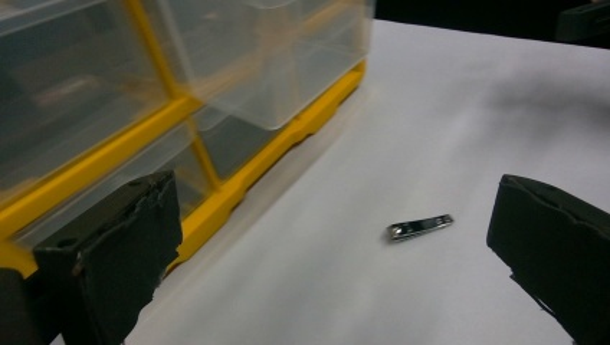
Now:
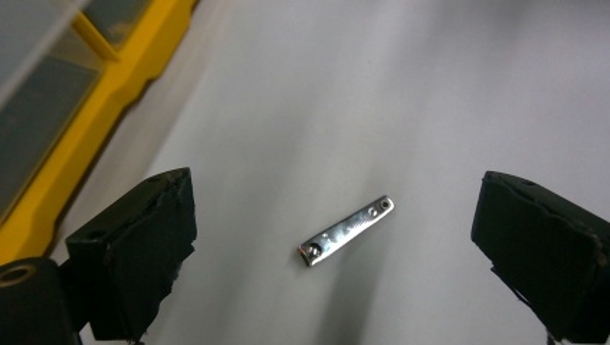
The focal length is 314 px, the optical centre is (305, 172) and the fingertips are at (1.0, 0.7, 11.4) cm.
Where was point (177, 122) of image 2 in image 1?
[320, 158]
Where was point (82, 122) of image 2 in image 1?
[273, 144]
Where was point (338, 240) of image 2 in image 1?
[414, 229]
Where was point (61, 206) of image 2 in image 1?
[250, 184]
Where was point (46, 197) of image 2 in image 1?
[248, 175]
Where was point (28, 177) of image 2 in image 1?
[243, 163]
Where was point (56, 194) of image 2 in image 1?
[251, 176]
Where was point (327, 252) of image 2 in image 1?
[406, 233]
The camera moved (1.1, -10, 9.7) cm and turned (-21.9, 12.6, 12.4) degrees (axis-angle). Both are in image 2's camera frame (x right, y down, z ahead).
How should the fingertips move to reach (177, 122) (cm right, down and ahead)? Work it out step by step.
Match in image 1: (320, 158)
Lens distortion: small
Without the rotation = (320, 158) rotated by (21.9, -12.6, -12.4) degrees = (230, 33)
Shift in y = 33 − 122 = -89 px
Pixels from centre = 33 − 172 = -139 px
Depth = (focal length × move down − pixels from centre × move ahead) / shift = (314 × (-10) − (-139) × 9.7) / (-89) = (-3140 − (-1348.3)) / (-89) = -1791.7 / (-89) = 20.1 cm
Right of the camera = (x − centre x) × depth / focal length = (177 − 305) × 20.1 / 314 = -8.2 cm
Down from the camera = (y − centre y) × depth / focal length = (122 − 172) × 20.1 / 314 = -3.2 cm
From the fingertips = (right, down, depth) − fingertips = (-8.2, -3.2, 20.1) − (1.0, 0.7, 11.4) = (-9.2, -3.9, 8.7) cm
Between the fingers? no
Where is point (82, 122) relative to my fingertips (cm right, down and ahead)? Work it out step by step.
Match in image 1: (273, 144)
Lens distortion: small
Without the rotation = (273, 144) rotated by (21.9, -12.6, -12.4) degrees = (171, 25)
Shift in y = 25 − 122 = -97 px
Pixels from centre = 25 − 172 = -147 px
Depth = (focal length × move down − pixels from centre × move ahead) / shift = (314 × (-10) − (-147) × 9.7) / (-97) = (-3140 − (-1425.9)) / (-97) = -1714.1 / (-97) = 17.7 cm
Right of the camera = (x − centre x) × depth / focal length = (82 − 305) × 17.7 / 314 = -12.6 cm
Down from the camera = (y − centre y) × depth / focal length = (122 − 172) × 17.7 / 314 = -2.8 cm
From the fingertips = (right, down, depth) − fingertips = (-12.6, -2.8, 17.7) − (1.0, 0.7, 11.4) = (-13.6, -3.5, 6.3) cm
Between the fingers? no
